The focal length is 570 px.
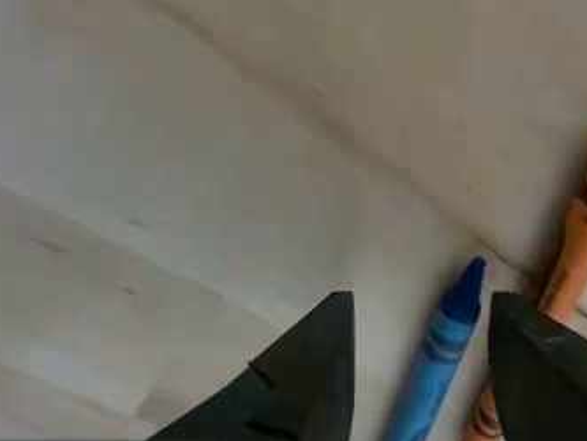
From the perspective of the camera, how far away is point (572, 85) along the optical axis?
0.085 meters

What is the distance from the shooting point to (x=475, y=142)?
9.2 centimetres

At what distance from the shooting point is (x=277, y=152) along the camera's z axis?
9.7 centimetres

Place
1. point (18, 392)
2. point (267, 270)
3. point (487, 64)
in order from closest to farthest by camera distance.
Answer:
1. point (487, 64)
2. point (267, 270)
3. point (18, 392)

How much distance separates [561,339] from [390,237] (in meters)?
0.036

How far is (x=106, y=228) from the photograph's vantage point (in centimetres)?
10.9

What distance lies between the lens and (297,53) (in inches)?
3.47

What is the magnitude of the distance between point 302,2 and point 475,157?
3.7 centimetres

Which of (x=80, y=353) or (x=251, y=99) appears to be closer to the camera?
(x=251, y=99)

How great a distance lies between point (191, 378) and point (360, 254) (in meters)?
0.049

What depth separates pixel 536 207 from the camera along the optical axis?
9.7cm

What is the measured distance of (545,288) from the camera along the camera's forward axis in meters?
0.106

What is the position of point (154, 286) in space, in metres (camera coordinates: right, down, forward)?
(-0.026, 0.013, 0.115)

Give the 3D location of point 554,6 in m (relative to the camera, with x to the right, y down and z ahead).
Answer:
(0.038, -0.032, 0.079)

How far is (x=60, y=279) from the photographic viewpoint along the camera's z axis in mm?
116

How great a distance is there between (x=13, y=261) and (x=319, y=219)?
0.058m

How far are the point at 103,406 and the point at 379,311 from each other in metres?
0.067

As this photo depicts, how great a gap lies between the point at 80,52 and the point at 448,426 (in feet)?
0.350

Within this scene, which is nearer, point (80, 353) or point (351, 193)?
point (351, 193)

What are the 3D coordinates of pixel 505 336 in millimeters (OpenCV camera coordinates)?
(35, 19, 90)

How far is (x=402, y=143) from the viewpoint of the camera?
0.094 metres

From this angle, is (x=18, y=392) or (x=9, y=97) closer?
(x=9, y=97)

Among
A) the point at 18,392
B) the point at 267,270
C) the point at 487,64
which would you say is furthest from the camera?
the point at 18,392
